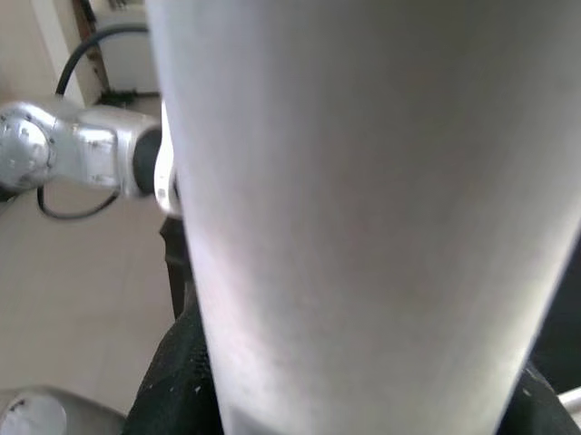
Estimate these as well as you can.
- Guess how far pixel (x=466, y=309) is from the lens. Answer in centimetres.
- 5.1 cm
- Pixel (x=378, y=267) is how far from the camera, in centimetres?
- 4.8 cm
- Quick one: depth of pixel (x=256, y=321), in centimetres?
- 5.6 cm
- From the viewpoint of this shot, is pixel (x=27, y=124) under 60 cm away?
- yes
- Say how far pixel (x=256, y=321) is from pixel (x=466, y=309). Answer in centimetres.
- 3.0 cm
- From where this photo was taken, how far away is pixel (x=486, y=262), in centimetres?
- 4.8 cm
- Pixel (x=188, y=315) nearer to the lens than pixel (x=532, y=231)?
- no
